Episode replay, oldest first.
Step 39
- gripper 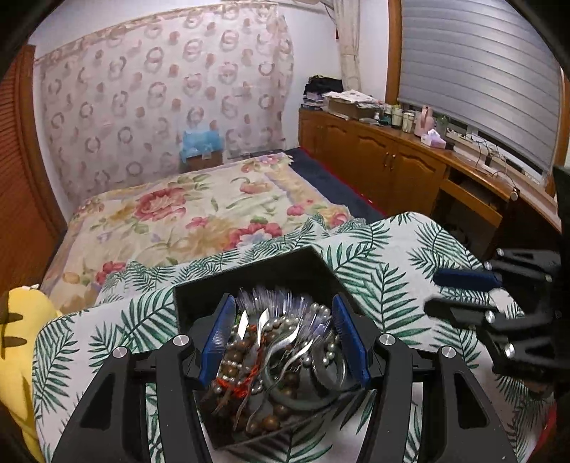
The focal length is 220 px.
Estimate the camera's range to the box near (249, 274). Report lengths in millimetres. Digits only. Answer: 181
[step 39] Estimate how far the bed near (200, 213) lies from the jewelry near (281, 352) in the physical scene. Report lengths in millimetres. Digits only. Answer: 785
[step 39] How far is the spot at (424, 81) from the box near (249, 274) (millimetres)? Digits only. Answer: 1913
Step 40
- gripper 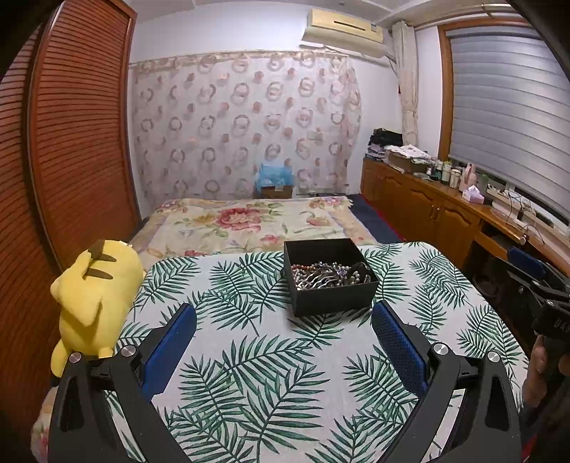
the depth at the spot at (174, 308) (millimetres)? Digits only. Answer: 312
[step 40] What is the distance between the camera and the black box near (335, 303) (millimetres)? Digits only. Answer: 307
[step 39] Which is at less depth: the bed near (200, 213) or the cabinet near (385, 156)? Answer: bed
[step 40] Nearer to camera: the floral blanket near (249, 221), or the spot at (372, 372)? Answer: spot at (372, 372)
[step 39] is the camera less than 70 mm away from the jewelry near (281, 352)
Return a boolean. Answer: False
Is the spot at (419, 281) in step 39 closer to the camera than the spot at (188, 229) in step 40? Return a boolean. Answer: True
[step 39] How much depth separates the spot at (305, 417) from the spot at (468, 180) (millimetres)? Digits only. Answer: 760
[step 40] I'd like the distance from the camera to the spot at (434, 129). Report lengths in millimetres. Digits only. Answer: 1521
